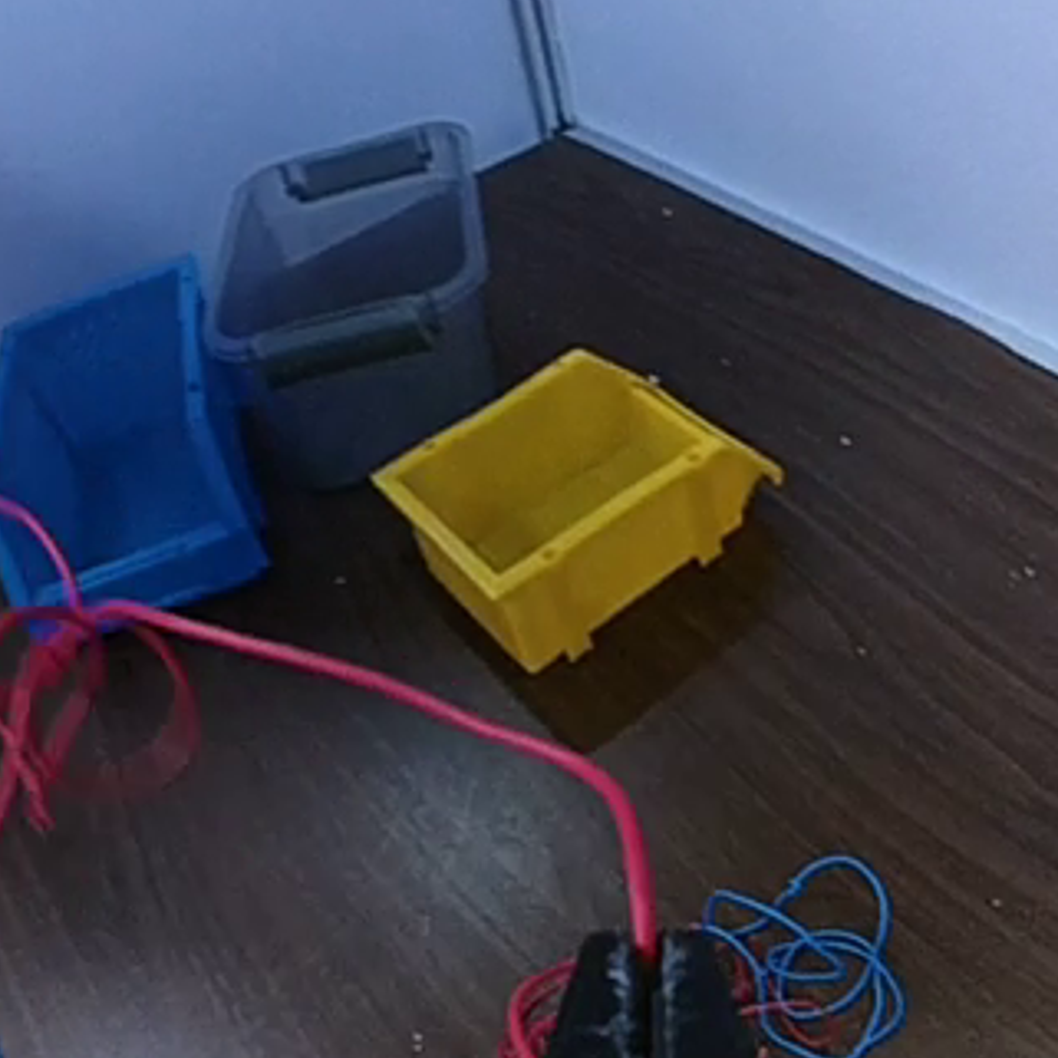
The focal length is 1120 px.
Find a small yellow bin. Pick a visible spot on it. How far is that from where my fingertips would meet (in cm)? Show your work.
Where the fingertips would meet: at (644, 987), depth ≈ 9.2 cm
Small yellow bin: at (532, 502), depth ≈ 64.1 cm
Ahead = object depth - fingertip depth = 64.1 - 9.2 = 54.9 cm
Right of the fingertips ≈ -5.6 cm
Down from the fingertips ≈ 1.1 cm
Distance = √(ahead² + right² + down²) = √(54.9² + (-5.6)² + 1.1²) = 55.2 cm
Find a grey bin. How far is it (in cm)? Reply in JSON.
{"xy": [351, 271], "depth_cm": 82.7}
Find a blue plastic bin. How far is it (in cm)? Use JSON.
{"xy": [117, 443], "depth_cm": 75.9}
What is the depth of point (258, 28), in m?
0.879
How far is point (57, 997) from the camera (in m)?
0.430
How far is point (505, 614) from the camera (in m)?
0.521
